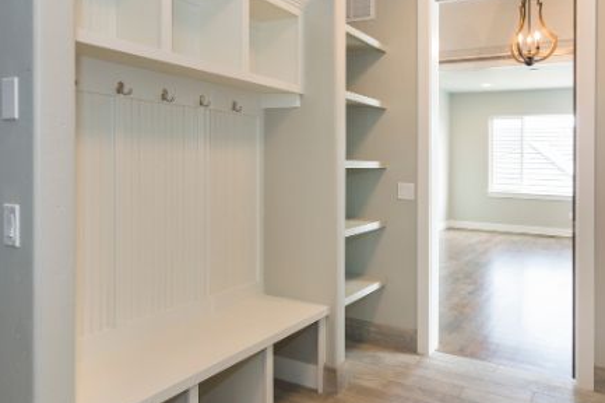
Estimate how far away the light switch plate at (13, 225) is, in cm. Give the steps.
Edges: (12, 203), (12, 246)
Real span ≈ 12.3 cm
Apparent span = 246 − 203 = 43 px
Focal length ≈ 520 px
Depth = focal length × real span / apparent span = 520 × 12.3 / 43 = 148.7 cm
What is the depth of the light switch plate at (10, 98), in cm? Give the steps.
Edges: (10, 76), (10, 120)
Real span ≈ 12.5 cm
Apparent span = 120 − 76 = 44 px
Depth = focal length × real span / apparent span = 520 × 12.5 / 44 = 147.7 cm
